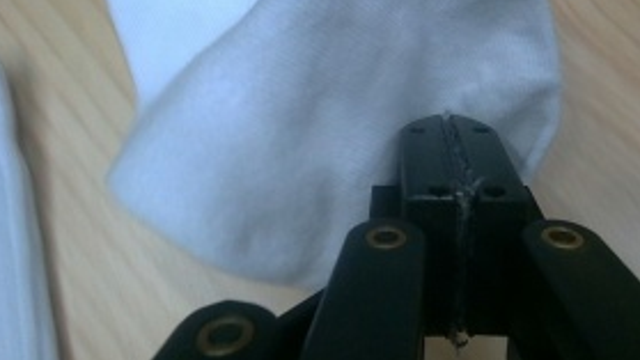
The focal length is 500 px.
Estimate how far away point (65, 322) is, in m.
0.108
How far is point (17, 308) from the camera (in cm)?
10.8
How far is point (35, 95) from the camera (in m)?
0.122
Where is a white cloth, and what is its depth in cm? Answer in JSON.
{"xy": [329, 1], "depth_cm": 9.6}
